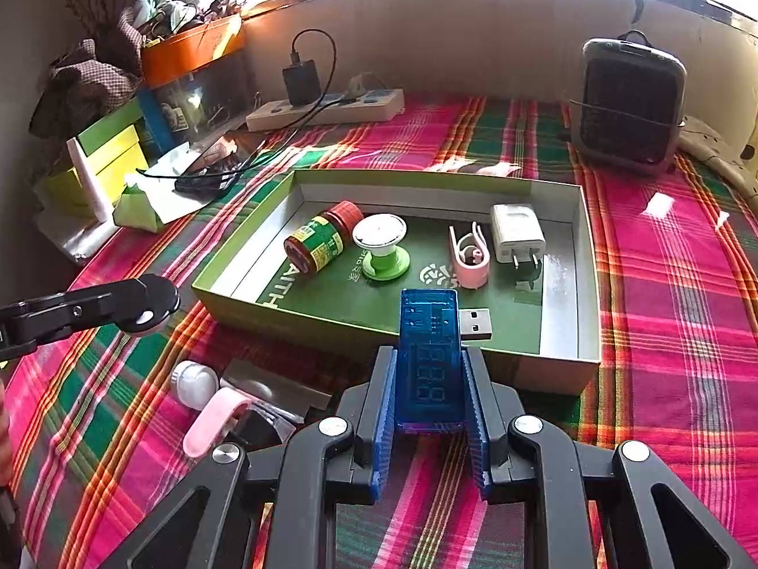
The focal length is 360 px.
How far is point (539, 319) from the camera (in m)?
0.202
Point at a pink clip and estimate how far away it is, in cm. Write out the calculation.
Pixel: (470, 247)
Edge pixels: (452, 258), (489, 253)
Apparent span = √((489 − 452)² + (258 − 253)²) = 37 px
True span ≈ 2.3 cm
Depth = focal length × true span / apparent span = 360 × 2.3 / 37 = 22.4 cm
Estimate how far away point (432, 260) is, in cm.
24.5
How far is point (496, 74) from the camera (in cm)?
47.5
